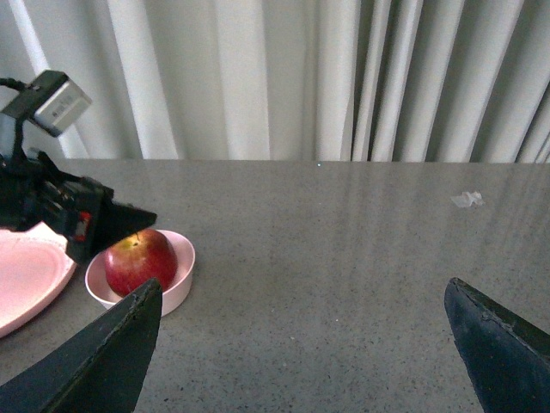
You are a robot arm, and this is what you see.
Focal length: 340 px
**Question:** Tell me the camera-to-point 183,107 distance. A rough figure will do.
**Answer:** 671 mm

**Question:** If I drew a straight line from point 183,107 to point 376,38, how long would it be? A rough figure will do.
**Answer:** 374 mm

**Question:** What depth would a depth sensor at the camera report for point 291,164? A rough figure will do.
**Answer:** 687 mm

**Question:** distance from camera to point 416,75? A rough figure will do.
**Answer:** 601 mm

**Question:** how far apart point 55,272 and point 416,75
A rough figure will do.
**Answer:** 637 mm

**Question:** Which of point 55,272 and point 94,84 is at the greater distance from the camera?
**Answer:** Point 94,84

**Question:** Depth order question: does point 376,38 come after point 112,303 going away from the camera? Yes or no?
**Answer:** Yes

